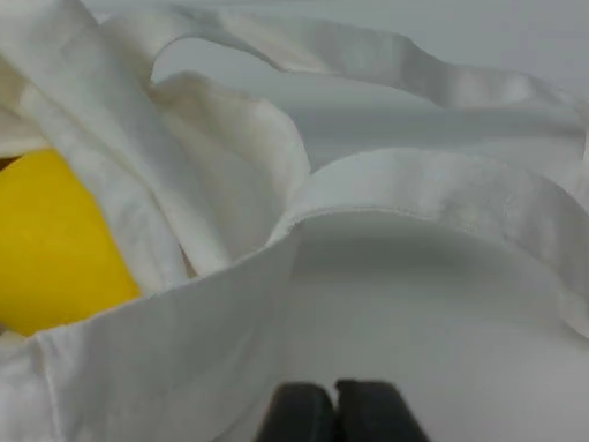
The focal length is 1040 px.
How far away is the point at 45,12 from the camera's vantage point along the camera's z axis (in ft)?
1.078

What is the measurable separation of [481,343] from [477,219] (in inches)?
2.83

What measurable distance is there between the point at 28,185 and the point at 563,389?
0.597ft

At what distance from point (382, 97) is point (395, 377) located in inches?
7.08

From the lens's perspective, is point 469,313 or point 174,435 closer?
point 174,435

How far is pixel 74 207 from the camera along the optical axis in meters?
0.325

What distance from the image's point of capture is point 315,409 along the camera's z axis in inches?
4.22

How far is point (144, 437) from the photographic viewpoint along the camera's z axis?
27.8cm

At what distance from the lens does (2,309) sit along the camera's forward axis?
1.095ft

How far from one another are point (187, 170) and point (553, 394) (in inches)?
5.31

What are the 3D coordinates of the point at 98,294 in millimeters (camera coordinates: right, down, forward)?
(-59, 22, 319)

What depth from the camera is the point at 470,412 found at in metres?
0.328

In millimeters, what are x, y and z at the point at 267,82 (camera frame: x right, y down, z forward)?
(-13, -68, 507)

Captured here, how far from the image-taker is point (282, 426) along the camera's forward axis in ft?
0.339

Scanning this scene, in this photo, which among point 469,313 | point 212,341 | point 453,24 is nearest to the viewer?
point 212,341

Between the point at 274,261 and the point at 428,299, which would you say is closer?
the point at 274,261

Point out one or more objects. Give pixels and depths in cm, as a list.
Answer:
- lemon (40,244): 32.4 cm

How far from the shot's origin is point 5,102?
0.355m
